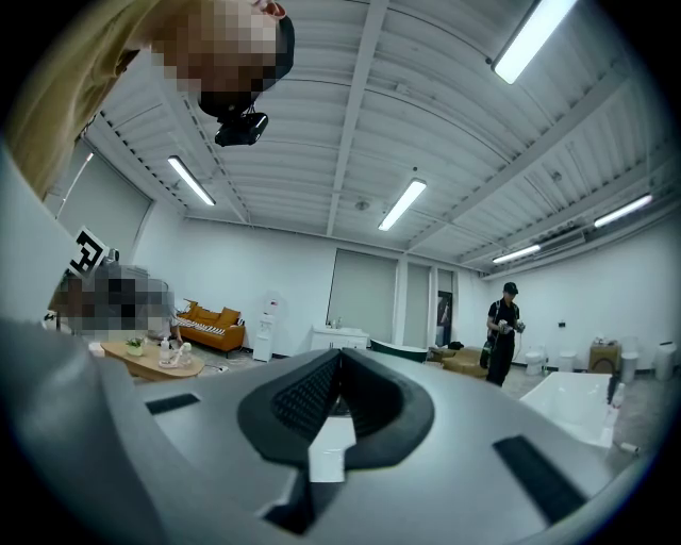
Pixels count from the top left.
distance camera the spot at 242,300
(in m) A rough figure will do.

2.9 metres.

Quick one: depth of the spot at 437,343, in m? A rough figure will do.

3.6 metres.

How far away does the spot at 261,145 sit from the point where this was shot, in m? A rough figure will do.

1.5 metres.

How far off is the spot at 242,300 from the spot at 437,343, in m? A rough figure will do.

4.8 metres.

